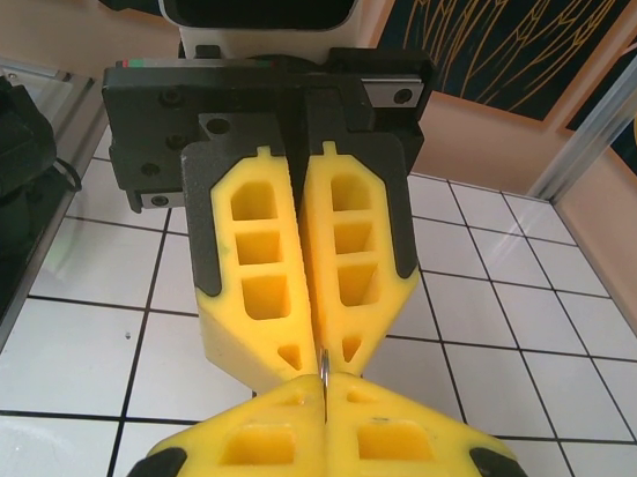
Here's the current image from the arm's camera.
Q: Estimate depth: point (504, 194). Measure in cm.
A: approximately 75 cm
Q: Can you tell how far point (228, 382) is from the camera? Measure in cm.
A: approximately 39 cm
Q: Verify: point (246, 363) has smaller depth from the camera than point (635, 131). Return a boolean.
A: true
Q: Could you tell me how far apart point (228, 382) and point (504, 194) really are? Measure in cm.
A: approximately 56 cm
